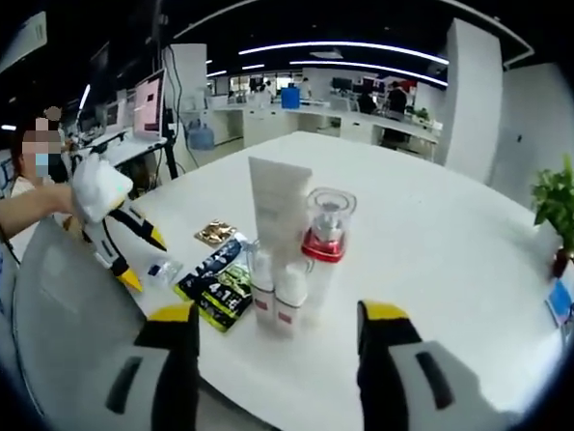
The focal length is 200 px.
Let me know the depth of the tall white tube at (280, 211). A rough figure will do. 7 inches
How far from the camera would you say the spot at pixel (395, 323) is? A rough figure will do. 3 inches
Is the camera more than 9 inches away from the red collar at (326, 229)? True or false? false
